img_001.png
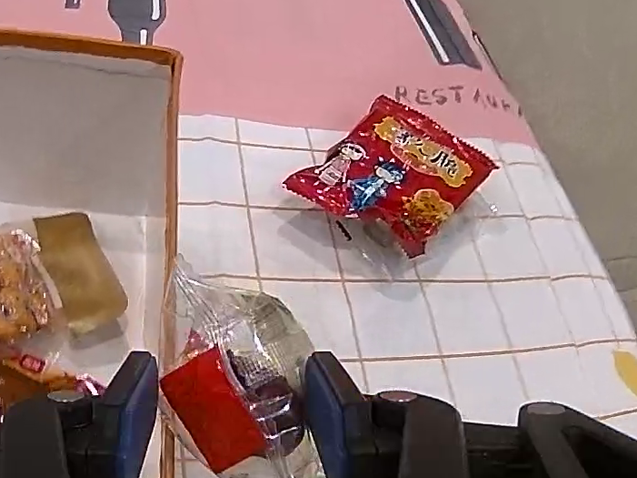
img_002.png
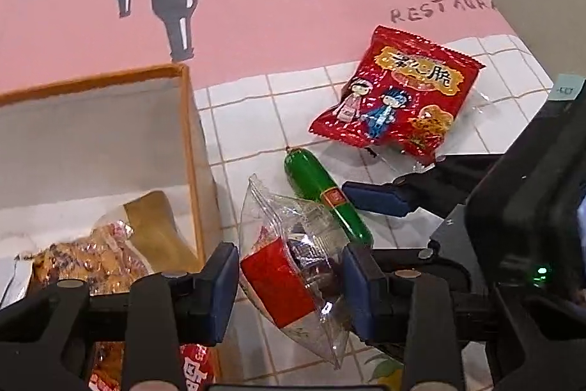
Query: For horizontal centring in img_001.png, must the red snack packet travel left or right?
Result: right
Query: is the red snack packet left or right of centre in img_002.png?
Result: right
